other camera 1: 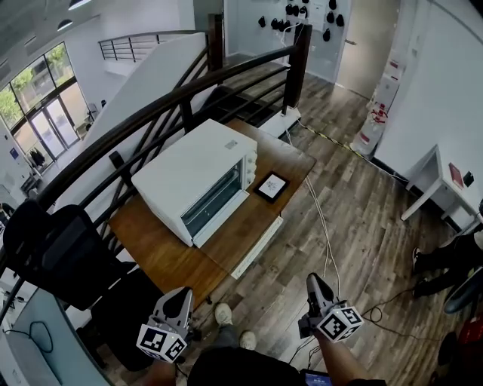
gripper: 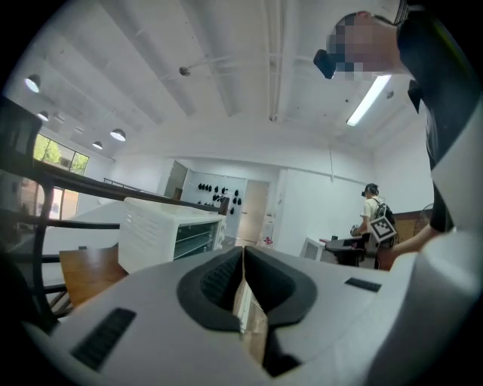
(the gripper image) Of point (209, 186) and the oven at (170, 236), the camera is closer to the oven at (170, 236).
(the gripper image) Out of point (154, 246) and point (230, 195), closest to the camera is point (154, 246).
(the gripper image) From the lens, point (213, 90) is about 2.23 m away.
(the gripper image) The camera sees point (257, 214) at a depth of 4.27 m.
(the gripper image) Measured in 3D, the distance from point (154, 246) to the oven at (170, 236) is 0.06 m.
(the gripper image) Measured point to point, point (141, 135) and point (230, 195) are 4.60 m apart.
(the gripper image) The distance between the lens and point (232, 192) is 4.47 m.
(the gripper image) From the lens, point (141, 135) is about 3.56 m away.
